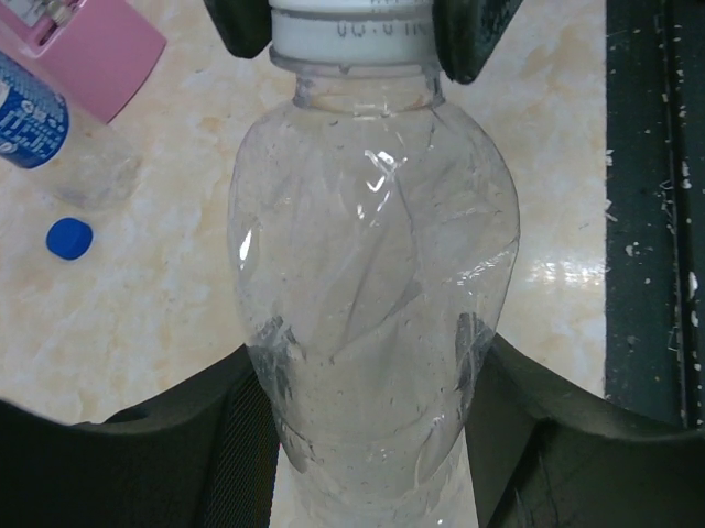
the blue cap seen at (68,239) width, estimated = 3.1 cm
